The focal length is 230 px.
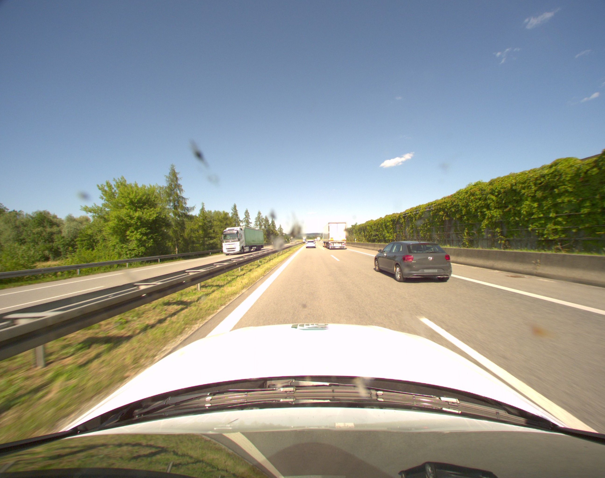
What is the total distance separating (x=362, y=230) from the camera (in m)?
43.3

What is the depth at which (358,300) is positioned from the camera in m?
5.55

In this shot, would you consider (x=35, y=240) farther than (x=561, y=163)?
Yes

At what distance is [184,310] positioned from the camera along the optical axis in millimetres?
4934

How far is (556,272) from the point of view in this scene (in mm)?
7862

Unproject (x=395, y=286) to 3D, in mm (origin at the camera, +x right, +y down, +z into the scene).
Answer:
(2807, 1519, 7190)

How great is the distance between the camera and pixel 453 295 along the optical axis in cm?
590

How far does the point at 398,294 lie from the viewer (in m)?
6.08

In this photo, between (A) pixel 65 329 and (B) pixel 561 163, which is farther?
(B) pixel 561 163

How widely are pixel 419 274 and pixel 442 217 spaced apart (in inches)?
529

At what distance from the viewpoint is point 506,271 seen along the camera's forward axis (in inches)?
385

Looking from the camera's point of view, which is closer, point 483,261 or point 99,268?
point 483,261

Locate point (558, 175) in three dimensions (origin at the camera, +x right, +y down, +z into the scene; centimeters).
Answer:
(1024, -249, 921)

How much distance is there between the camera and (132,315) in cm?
459

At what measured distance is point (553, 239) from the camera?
32.0 ft

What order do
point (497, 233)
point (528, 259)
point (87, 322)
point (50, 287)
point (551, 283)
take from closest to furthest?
1. point (87, 322)
2. point (551, 283)
3. point (528, 259)
4. point (50, 287)
5. point (497, 233)

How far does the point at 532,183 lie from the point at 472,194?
366 centimetres

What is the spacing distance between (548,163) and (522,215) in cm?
234

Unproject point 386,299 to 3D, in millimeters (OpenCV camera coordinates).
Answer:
(1940, 1492, 5536)

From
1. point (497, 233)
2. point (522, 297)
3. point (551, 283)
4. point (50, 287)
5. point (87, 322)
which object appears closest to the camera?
point (87, 322)

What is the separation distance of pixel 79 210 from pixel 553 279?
65186 mm

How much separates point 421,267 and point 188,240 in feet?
105

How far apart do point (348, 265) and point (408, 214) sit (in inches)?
522
